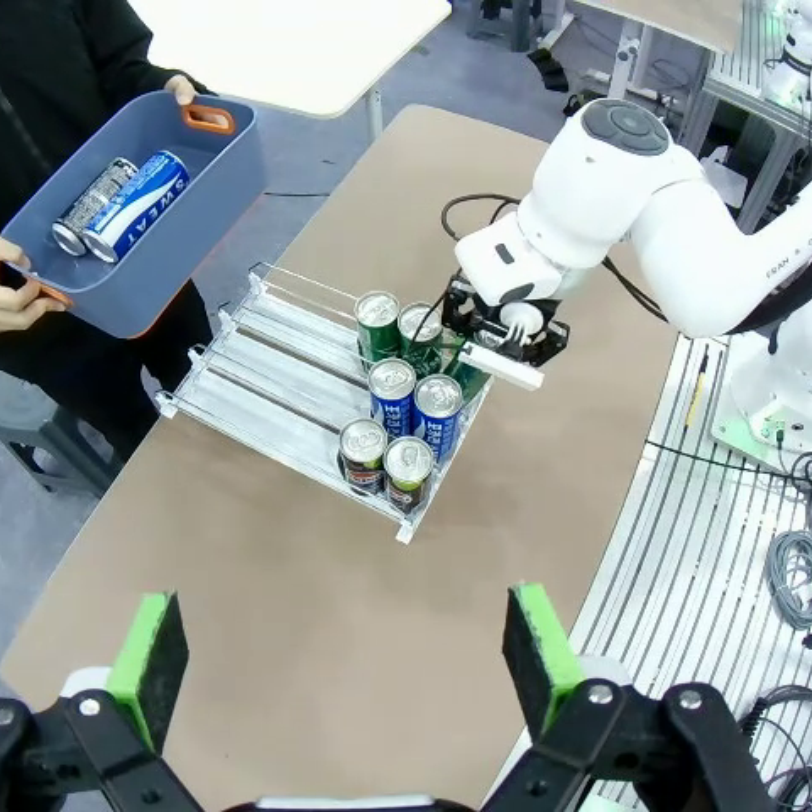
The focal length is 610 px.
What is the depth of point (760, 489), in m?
0.816
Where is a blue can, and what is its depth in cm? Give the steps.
Pixel: (438, 396)
Edge pixels: (415, 417), (459, 419)
Apparent size = √((459 − 415)² + (419 − 417)²) = 44 px
Actual size ≈ 4.7 cm
Distance from the camera = focal length × actual size ÷ apparent size = 610 × 4.7 ÷ 44 = 65.2 cm
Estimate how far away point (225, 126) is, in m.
0.628
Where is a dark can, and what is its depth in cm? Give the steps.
Pixel: (408, 457)
Edge pixels: (385, 469), (428, 480)
Apparent size = √((428 − 385)² + (480 − 469)²) = 44 px
Actual size ≈ 4.5 cm
Distance from the camera = focal length × actual size ÷ apparent size = 610 × 4.5 ÷ 44 = 62.4 cm
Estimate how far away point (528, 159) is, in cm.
98.0
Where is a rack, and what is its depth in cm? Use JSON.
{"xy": [278, 381], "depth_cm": 81.6}
